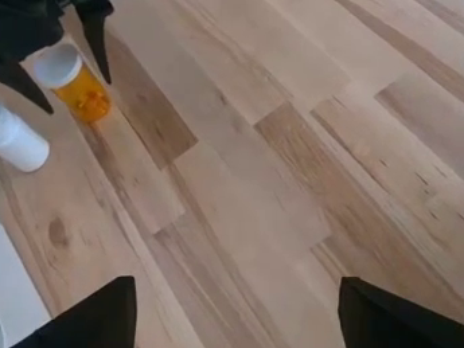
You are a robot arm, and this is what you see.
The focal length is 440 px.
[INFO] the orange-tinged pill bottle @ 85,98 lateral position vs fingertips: 12cm left.
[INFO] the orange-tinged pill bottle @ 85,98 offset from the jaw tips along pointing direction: 32cm.
